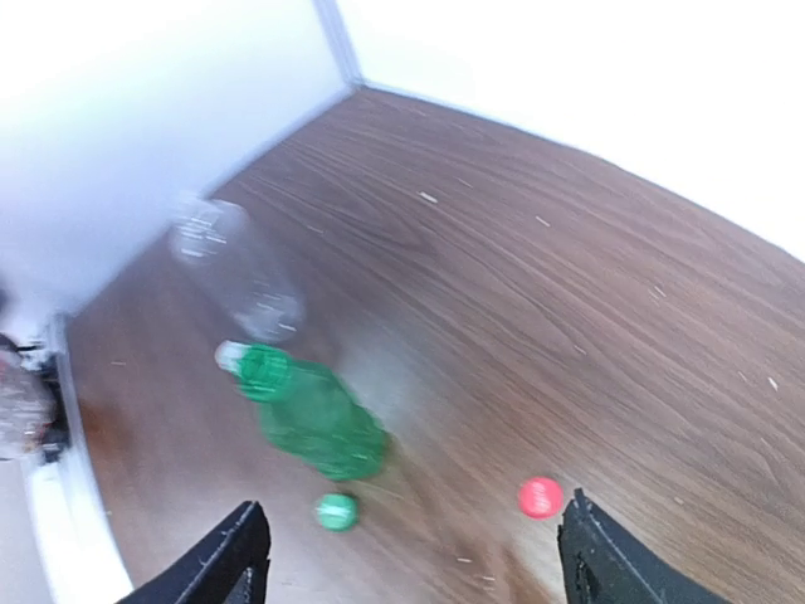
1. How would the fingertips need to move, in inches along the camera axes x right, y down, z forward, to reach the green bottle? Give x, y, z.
(-2.3, 0.5, 5.6)
